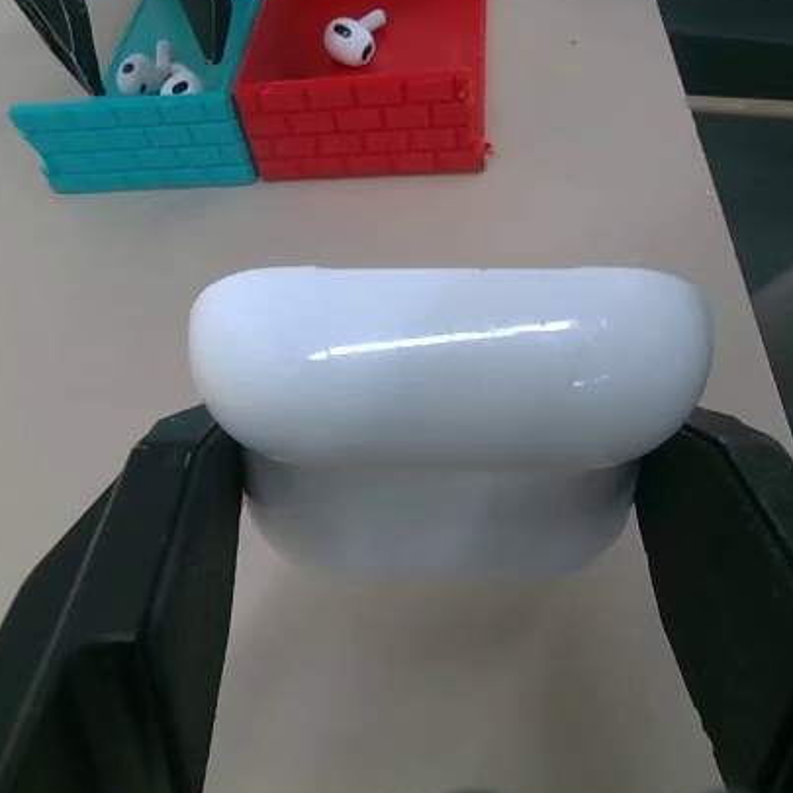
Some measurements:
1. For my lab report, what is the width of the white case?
47 millimetres
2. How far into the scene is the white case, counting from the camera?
73 millimetres
